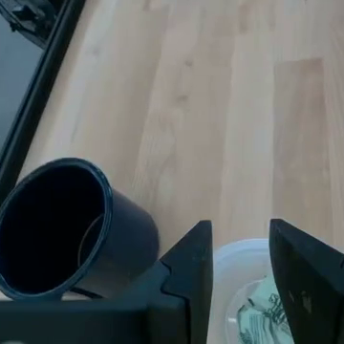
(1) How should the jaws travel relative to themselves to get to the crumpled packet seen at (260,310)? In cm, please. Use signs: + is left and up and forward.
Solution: (-2.5, -11.0, +7.7)
